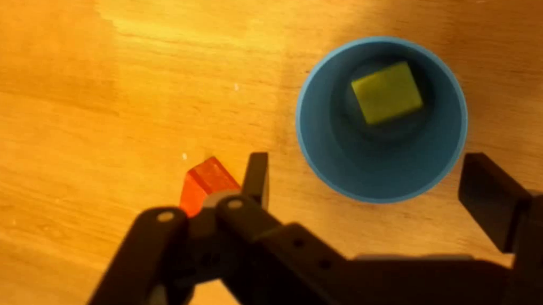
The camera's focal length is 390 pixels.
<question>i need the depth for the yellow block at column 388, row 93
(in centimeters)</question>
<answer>I'd say 23.7 cm.</answer>
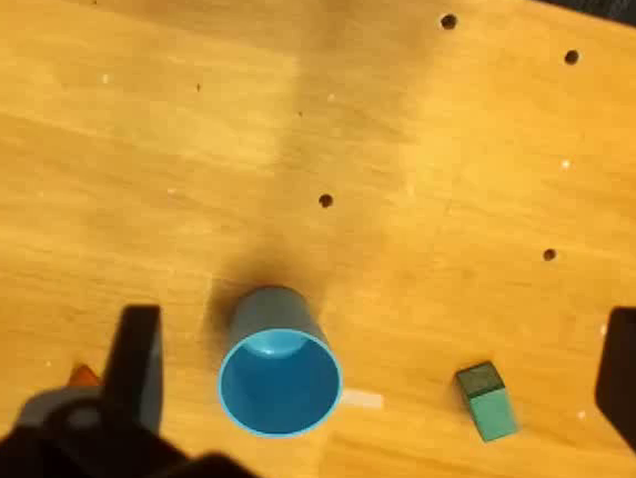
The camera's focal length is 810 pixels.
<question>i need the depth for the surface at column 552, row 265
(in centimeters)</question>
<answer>I'd say 57.9 cm.</answer>
